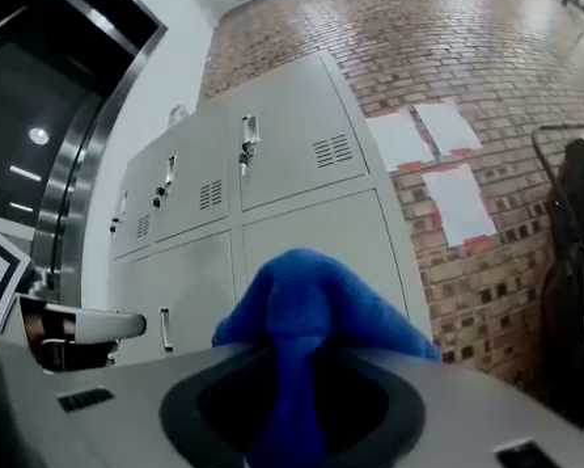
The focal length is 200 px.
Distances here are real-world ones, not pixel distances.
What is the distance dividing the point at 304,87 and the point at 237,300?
50.9 centimetres

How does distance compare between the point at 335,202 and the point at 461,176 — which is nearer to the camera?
the point at 335,202

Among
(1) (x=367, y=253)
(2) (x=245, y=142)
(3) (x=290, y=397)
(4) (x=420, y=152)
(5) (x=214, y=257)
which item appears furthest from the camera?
(4) (x=420, y=152)

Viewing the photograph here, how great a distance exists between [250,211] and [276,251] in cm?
10.2

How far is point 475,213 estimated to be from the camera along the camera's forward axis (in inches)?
22.09

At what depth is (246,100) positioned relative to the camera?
48.9cm

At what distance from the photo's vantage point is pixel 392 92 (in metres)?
0.79

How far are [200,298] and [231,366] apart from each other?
0.37 m

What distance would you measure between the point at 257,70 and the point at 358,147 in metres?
1.41

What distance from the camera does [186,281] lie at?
41.2 centimetres

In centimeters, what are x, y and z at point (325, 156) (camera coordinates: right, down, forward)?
(6.3, -14.7, 35.8)

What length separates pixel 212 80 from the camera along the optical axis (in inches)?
55.19

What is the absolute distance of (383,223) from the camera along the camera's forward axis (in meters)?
0.29

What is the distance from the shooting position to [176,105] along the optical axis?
3.715ft

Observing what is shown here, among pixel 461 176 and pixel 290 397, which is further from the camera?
pixel 461 176

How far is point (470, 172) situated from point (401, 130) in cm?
33.3

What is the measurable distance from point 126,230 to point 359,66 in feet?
4.50

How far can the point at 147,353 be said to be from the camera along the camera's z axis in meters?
0.42

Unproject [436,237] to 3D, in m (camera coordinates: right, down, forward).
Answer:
(0.507, 0.011, 0.601)

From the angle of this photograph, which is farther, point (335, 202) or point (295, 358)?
point (335, 202)

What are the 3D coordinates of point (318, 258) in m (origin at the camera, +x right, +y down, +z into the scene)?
(0.013, 0.012, 0.096)

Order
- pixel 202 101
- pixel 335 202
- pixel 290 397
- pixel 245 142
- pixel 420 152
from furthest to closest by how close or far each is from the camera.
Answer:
pixel 202 101
pixel 420 152
pixel 245 142
pixel 335 202
pixel 290 397

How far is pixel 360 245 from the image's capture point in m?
0.30
